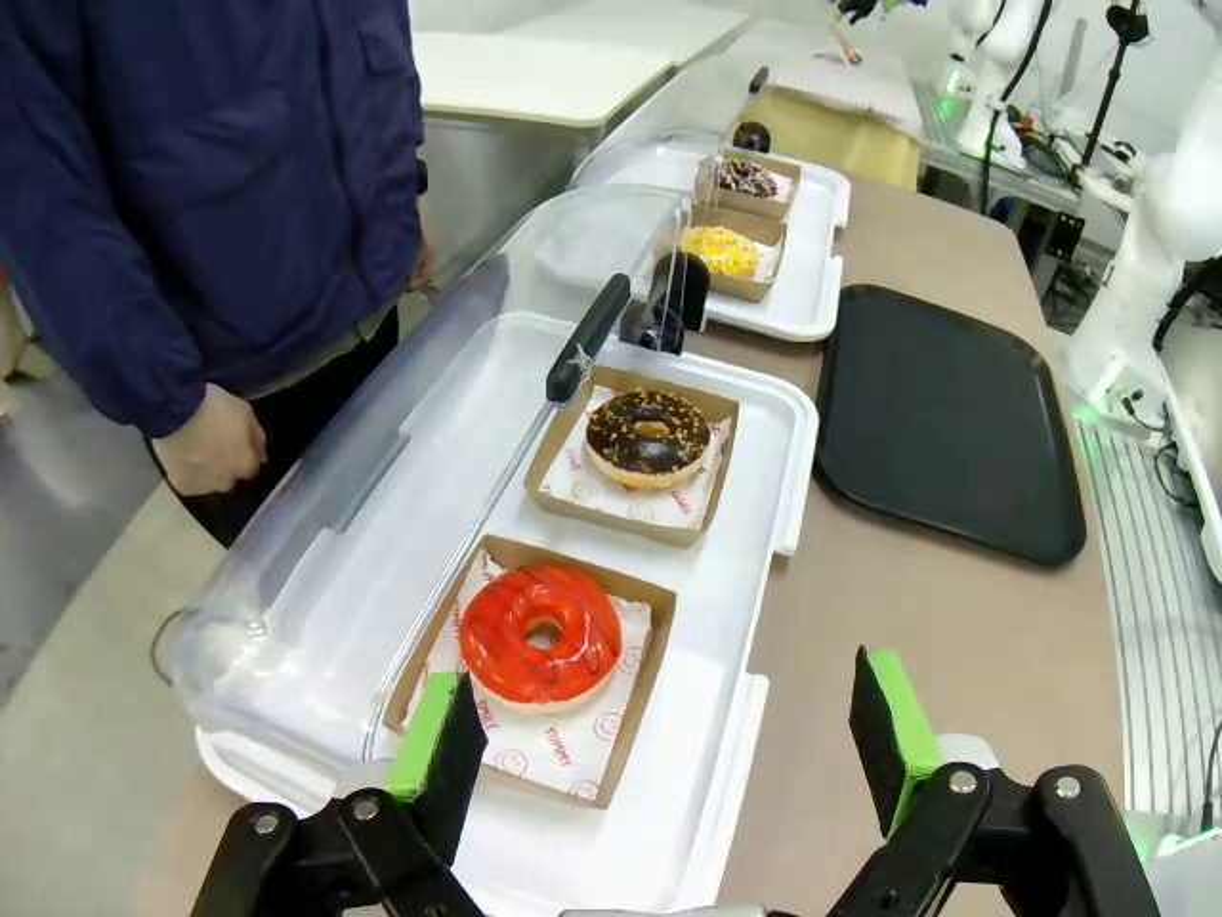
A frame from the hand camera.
* **the donut at (558,602) range from camera (centimetres):** 40.1
* **closest to lens, the lid at (298,639) or the black tray:** lid
* **required jaw opening for the donut at (558,602) (centimetres):** 9.3
* **distance the donut at (558,602) to the black tray at (944,438) (centimetres):** 40.0
